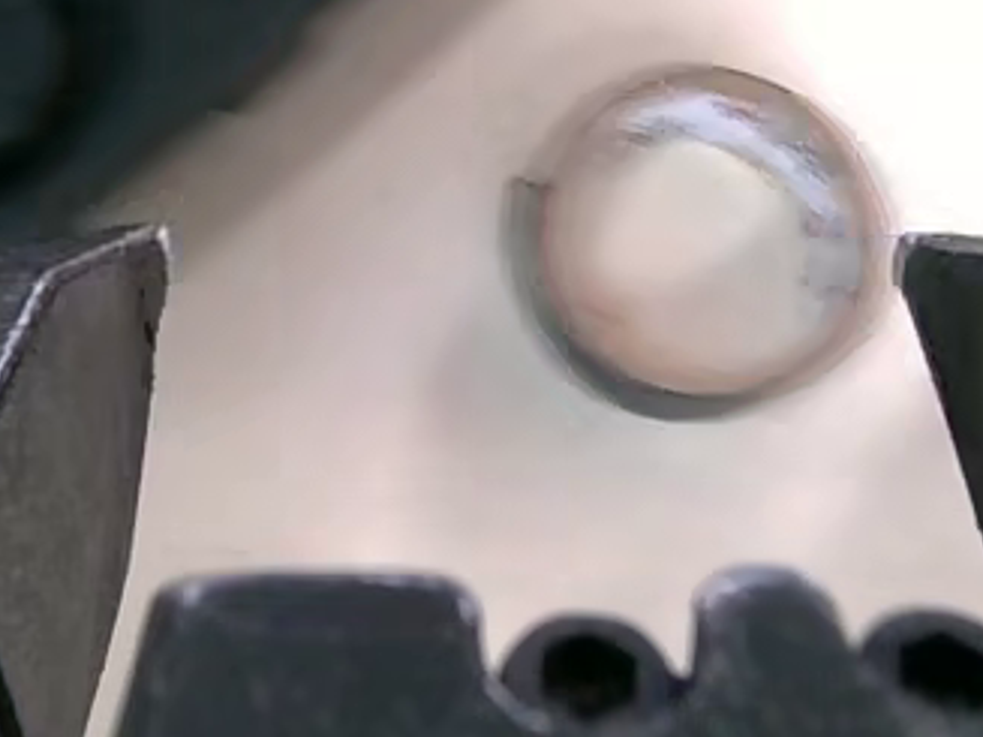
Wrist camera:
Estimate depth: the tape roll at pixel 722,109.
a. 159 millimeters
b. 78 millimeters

a. 159 millimeters

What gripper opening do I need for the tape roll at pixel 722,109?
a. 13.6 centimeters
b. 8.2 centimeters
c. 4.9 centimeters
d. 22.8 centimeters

c. 4.9 centimeters

